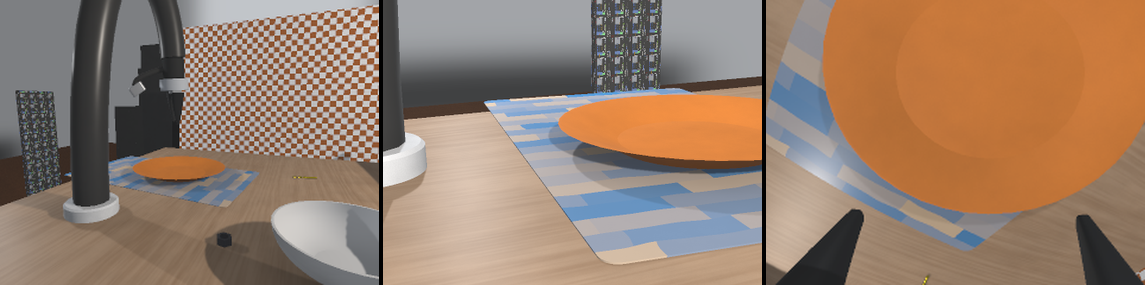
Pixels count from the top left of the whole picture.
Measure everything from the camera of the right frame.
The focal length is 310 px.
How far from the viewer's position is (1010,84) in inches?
8.46

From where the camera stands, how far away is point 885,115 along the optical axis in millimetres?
234

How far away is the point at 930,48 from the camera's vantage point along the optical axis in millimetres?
205

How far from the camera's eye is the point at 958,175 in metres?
0.262

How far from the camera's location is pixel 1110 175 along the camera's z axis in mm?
263

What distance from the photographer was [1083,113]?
0.721ft
